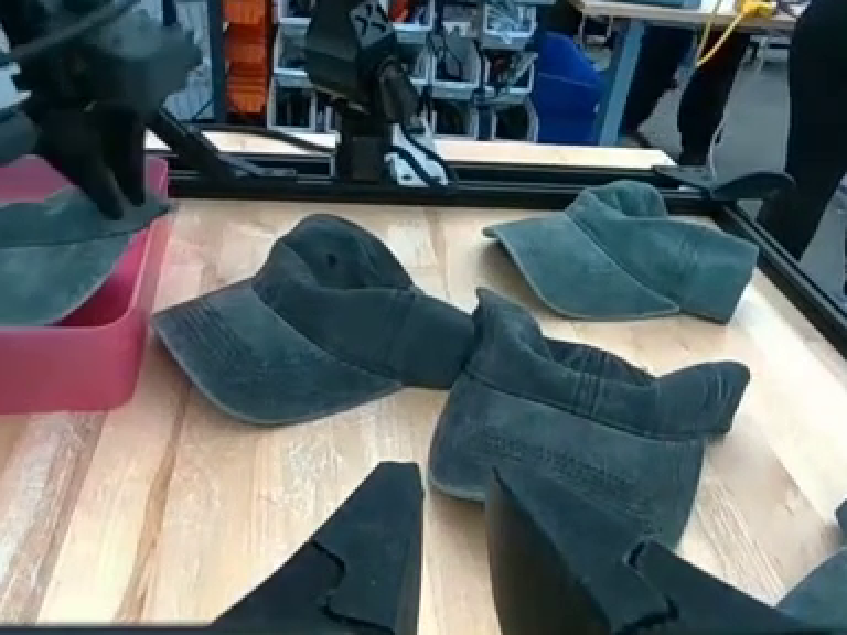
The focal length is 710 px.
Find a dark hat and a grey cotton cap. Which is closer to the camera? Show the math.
Dark hat: at (563, 417), depth ≈ 39.7 cm
Grey cotton cap: at (23, 254), depth ≈ 46.9 cm
Compare the depths: 39.7 < 46.9
Closer to the camera: dark hat
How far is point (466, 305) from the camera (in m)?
0.569
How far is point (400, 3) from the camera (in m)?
2.088
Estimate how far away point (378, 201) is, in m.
0.708
